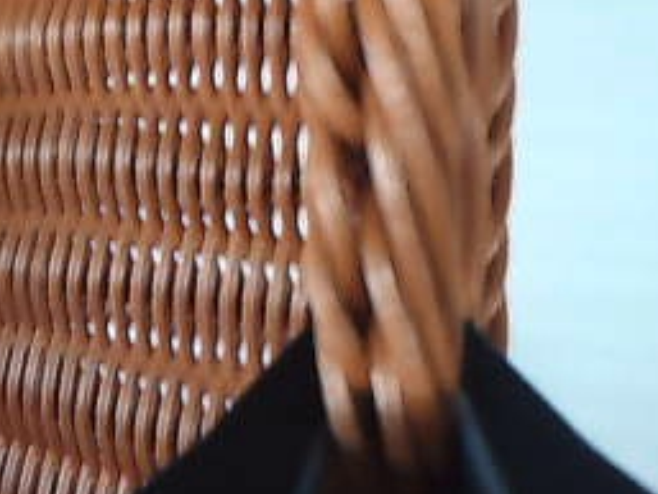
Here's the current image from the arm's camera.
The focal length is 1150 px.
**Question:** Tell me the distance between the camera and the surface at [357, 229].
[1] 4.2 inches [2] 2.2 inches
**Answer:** 1

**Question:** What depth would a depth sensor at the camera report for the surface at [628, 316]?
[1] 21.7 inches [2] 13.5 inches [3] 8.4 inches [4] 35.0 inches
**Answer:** 2

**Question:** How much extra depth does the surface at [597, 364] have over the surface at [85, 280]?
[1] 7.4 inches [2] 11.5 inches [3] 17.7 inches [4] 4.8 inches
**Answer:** 4

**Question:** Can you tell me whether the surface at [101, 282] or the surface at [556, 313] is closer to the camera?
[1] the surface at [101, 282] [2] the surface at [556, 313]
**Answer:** 1

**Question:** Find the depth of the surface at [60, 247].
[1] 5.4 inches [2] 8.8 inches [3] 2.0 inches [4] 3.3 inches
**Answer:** 2

